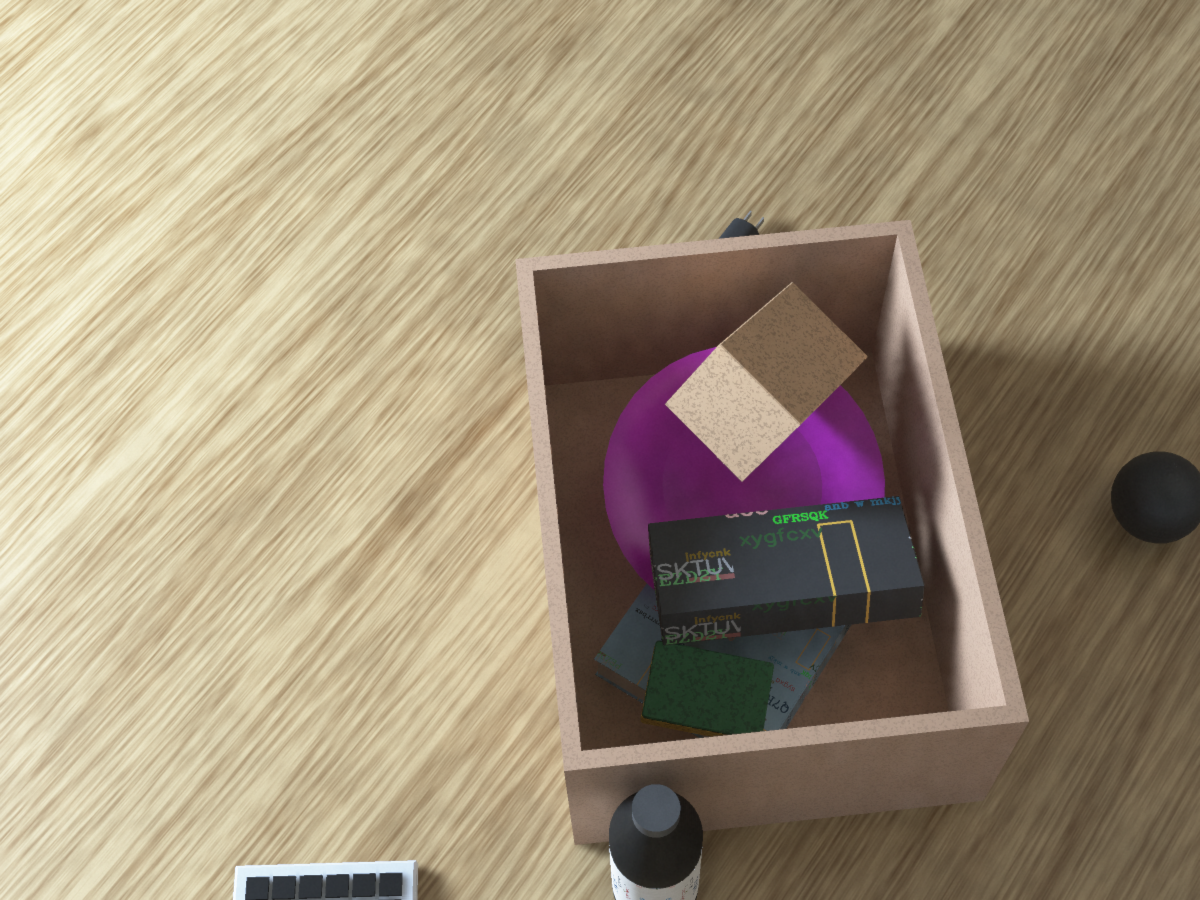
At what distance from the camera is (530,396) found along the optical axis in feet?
3.970

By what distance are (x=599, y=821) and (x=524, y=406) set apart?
1.234 ft

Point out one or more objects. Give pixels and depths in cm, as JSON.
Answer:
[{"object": "sponge", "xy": [706, 691], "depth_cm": 119.7}, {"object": "box", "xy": [784, 570], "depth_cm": 119.9}]

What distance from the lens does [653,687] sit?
3.927ft

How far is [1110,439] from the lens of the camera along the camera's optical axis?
4.507 feet

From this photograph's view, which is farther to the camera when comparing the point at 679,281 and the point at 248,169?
the point at 248,169

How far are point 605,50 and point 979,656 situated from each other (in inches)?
28.51

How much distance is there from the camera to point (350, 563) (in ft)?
4.390

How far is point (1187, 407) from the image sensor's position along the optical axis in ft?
4.548

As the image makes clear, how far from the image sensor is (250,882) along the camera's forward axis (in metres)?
1.201

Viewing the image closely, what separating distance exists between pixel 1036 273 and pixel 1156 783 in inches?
17.85

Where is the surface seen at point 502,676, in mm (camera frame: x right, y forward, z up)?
(-74, 1289, -173)

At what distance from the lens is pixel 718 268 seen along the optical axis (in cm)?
128.5

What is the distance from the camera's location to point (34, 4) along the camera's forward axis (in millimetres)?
1636

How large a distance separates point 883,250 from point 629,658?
14.36 inches

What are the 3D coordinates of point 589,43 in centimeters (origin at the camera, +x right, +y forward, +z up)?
(-1.0, 159.3, 38.4)

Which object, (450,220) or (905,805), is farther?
(450,220)

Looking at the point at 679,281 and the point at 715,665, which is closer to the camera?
the point at 715,665
